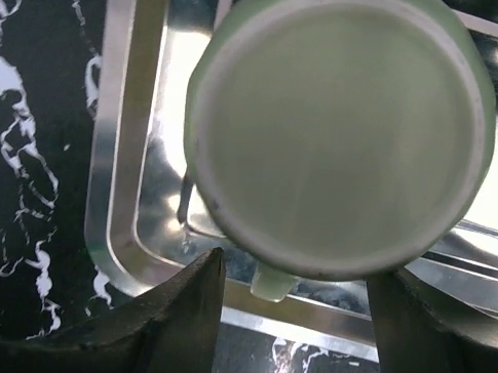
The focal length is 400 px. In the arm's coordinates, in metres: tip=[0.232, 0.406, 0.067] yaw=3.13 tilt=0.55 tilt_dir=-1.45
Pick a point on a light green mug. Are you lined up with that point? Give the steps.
Light green mug: at (340, 126)
Spot straight below the gripper: (295, 259)
Offset right in the image ~ 0.014 m
Offset up in the image ~ 0.053 m
Image right, in the arm's axes = (cos(yaw), sin(yaw)) = (cos(3.13), sin(3.13)) = (-1.000, 0.012)
Image up, in the arm's axes = (-sin(yaw), cos(yaw)) = (-0.012, -1.000)
Move = offset right * image right + offset up * image up = 0.014 * (-1.000, 0.012) + 0.053 * (-0.012, -1.000) = (-0.015, -0.053) m
New position = tip + move = (0.232, 0.406) + (-0.015, -0.053) = (0.217, 0.353) m
Distance to move = sqrt((-0.015)**2 + (-0.053)**2) = 0.055 m
Lined up (within 0.02 m)? 0.055 >= 0.02, so no
